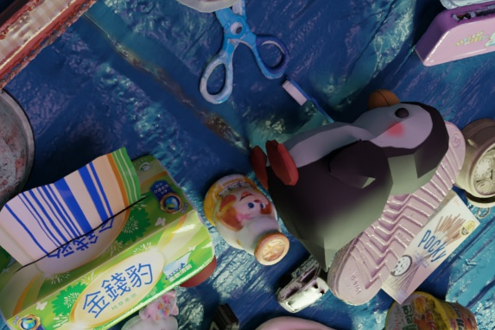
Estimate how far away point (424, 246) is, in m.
1.00
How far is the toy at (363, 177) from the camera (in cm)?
79.0
